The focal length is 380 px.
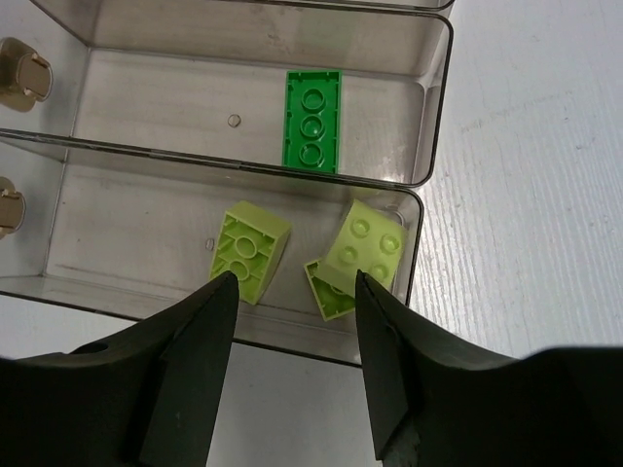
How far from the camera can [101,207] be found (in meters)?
0.244

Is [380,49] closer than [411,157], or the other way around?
[380,49]

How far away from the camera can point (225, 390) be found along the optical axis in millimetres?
227

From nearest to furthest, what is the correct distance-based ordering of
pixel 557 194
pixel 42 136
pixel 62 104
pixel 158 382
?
pixel 158 382 < pixel 42 136 < pixel 557 194 < pixel 62 104

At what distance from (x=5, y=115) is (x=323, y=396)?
242mm

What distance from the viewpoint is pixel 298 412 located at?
0.723 ft

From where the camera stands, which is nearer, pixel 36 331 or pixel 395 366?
pixel 395 366

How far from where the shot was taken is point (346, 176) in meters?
0.166

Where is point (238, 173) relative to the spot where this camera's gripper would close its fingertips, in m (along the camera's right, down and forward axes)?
(-0.029, -0.048, 0.033)

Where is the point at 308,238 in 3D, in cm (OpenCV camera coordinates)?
(-0.2, 0.0, 22.6)

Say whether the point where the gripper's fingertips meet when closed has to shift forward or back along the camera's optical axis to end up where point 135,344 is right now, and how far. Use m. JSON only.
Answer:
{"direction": "back", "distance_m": 0.071}

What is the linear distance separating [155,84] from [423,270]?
0.673 feet

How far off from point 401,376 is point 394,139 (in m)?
0.173

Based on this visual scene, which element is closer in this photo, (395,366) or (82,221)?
(395,366)

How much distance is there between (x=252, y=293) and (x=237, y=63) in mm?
143

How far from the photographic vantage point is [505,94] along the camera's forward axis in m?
0.218

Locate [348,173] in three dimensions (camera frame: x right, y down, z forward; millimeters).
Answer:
(22, -39, 225)

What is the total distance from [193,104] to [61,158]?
0.091 meters

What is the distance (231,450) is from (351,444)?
7.2cm

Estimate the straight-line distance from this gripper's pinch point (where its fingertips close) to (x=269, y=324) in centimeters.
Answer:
8.3

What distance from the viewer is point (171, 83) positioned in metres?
0.243

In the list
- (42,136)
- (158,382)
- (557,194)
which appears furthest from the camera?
(557,194)

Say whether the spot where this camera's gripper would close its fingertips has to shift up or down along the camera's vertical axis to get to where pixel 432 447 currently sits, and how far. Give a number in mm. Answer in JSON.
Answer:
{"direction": "down", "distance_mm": 19}

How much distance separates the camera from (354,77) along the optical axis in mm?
227

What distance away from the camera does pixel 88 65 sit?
25.1 cm

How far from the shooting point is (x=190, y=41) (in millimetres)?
227

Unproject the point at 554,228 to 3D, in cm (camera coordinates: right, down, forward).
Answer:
(13.5, -0.6, 21.0)
